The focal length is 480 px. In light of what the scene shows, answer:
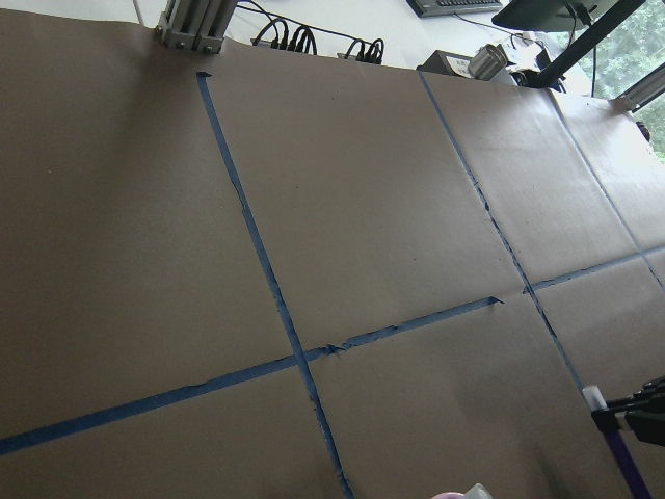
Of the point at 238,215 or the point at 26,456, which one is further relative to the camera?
the point at 238,215

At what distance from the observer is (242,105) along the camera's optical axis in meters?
0.566

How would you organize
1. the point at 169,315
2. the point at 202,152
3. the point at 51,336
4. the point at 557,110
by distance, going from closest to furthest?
the point at 51,336 < the point at 169,315 < the point at 202,152 < the point at 557,110

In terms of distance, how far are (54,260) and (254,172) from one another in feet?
0.721

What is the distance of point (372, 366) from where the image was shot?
49.5cm

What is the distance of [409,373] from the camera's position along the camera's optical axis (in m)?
0.515

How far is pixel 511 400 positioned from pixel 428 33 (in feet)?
2.864

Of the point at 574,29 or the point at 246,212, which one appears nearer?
the point at 246,212

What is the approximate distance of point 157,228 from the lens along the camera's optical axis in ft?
1.447

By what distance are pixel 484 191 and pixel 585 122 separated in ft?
1.729

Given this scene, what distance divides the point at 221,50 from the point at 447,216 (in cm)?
36.3

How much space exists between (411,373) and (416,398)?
2.6 cm

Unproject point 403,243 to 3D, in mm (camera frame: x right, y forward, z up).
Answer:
(88, 602, 11)

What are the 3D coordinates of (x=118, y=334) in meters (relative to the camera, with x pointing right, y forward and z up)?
(-0.170, 0.384, -0.065)

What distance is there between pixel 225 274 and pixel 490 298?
14.28 inches

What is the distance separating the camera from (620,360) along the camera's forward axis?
2.399 ft

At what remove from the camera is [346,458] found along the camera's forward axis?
434 millimetres

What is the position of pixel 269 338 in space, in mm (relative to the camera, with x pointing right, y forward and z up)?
(-59, 449, -80)

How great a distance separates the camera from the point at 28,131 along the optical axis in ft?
1.376

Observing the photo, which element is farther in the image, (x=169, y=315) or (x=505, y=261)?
(x=505, y=261)

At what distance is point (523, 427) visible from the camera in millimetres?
563

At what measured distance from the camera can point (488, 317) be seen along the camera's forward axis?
0.621 m

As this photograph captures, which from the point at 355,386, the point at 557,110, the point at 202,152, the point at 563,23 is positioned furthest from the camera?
the point at 563,23
